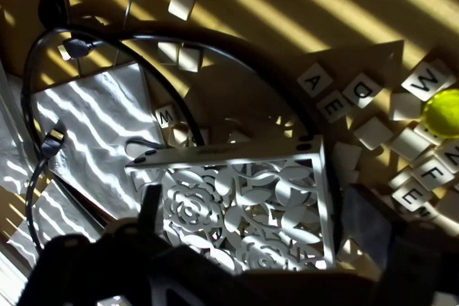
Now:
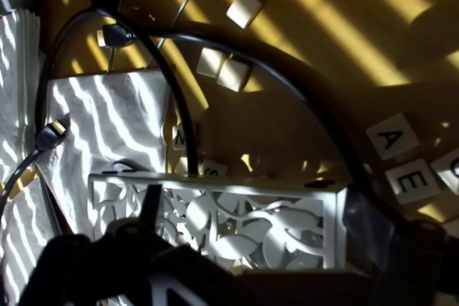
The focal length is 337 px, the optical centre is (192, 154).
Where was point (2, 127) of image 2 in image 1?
[0, 150]
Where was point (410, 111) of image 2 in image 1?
[322, 59]
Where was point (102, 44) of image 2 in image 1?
[67, 57]
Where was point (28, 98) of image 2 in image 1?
[15, 119]
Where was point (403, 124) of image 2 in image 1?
[319, 70]
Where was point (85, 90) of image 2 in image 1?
[66, 97]
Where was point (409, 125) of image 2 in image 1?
[323, 70]
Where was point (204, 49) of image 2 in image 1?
[159, 43]
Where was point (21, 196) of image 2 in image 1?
[42, 199]
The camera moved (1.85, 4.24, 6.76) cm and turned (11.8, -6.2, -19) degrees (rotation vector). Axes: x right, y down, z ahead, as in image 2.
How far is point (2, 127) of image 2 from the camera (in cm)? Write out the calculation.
Match in image 1: (0, 150)
Lens distortion: small
Without the rotation = (0, 150) rotated by (-11.8, 6.2, 19) degrees = (45, 163)
Parallax in x = 45 - 2 = 43 px
Pixels from centre = 45 - 192 = -147 px
Depth = (focal length * move right - pixels from centre * move ahead) / parallax = (337 * 1.85 - (-147) * 6.76) / 43 = (623.45 - (-993.72)) / 43 = 1617.17 / 43 = 37.6 cm
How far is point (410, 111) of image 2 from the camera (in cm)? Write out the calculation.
Match in image 1: (322, 59)
Lens distortion: small
Without the rotation = (322, 59) rotated by (-11.8, 6.2, 19) degrees = (375, 181)
Parallax in y = 181 - 111 = 70 px
Pixels from centre = 181 - 154 = 27 px
Depth = (focal length * move down - pixels from centre * move ahead) / parallax = (337 * 4.24 - 27 * 6.76) / 70 = (1428.88 - 182.52) / 70 = 1246.36 / 70 = 17.8 cm
